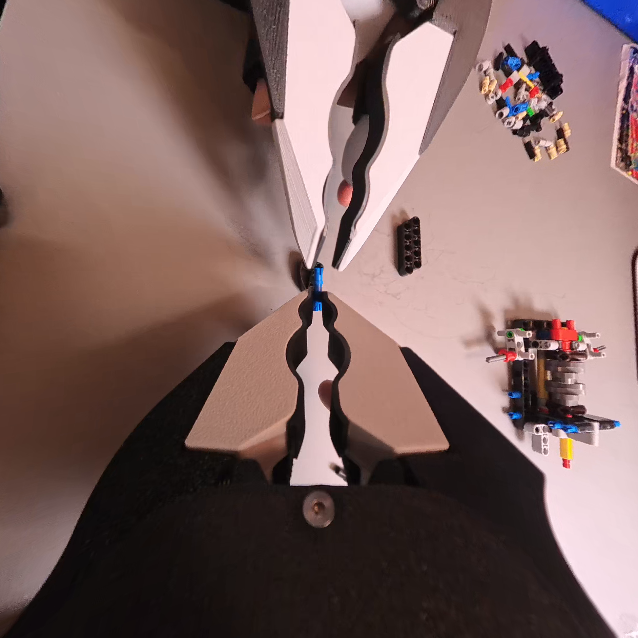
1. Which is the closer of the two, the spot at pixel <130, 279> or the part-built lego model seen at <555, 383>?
the spot at pixel <130, 279>
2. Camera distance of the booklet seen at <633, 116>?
12.2 inches
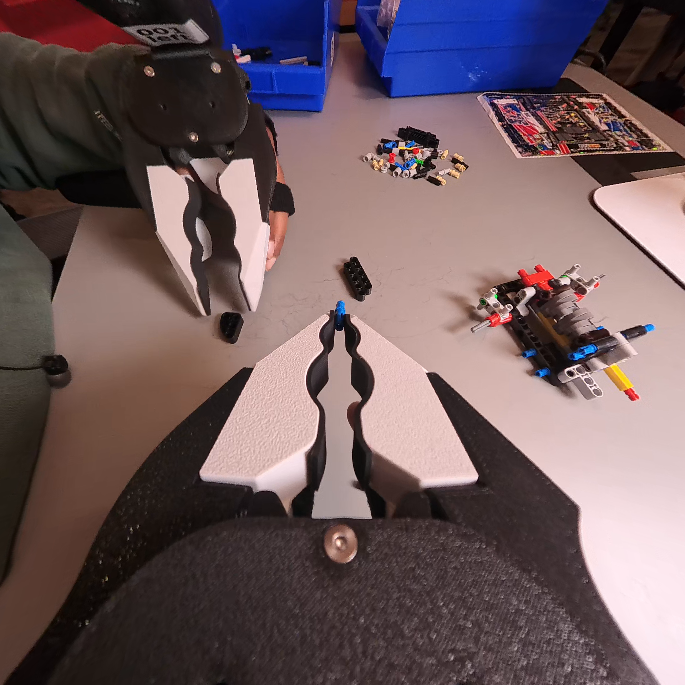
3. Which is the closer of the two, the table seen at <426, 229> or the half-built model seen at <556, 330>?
the half-built model
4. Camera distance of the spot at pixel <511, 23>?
14.5 inches
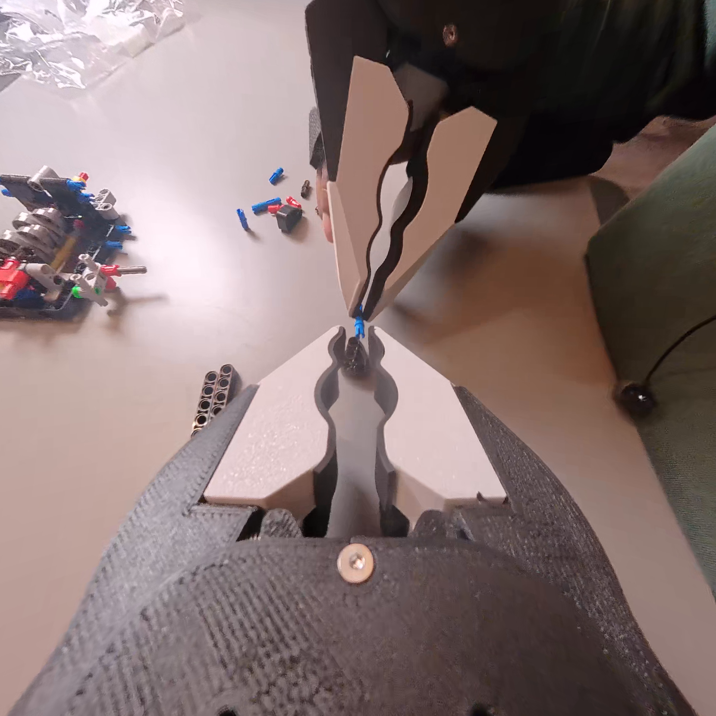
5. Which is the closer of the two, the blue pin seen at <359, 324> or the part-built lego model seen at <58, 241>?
the blue pin
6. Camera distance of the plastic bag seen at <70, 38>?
12.6 inches
